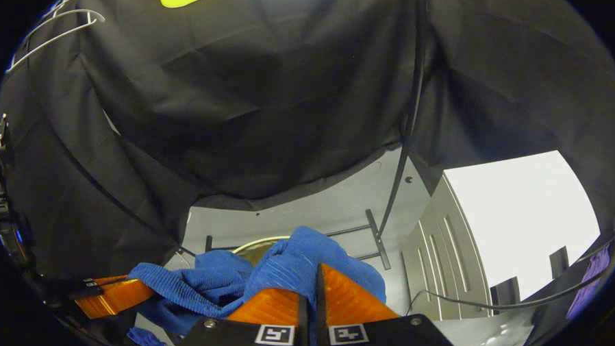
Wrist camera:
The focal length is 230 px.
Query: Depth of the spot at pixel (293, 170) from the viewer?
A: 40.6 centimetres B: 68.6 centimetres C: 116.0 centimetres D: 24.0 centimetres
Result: C
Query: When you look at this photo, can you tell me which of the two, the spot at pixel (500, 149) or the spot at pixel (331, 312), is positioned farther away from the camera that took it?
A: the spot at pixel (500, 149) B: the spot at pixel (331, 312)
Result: A
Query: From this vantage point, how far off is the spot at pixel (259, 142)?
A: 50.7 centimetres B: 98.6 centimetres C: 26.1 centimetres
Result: B
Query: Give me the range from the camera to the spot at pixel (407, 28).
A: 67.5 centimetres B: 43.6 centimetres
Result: A
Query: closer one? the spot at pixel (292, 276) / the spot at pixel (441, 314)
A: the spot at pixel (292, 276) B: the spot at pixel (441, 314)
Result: A
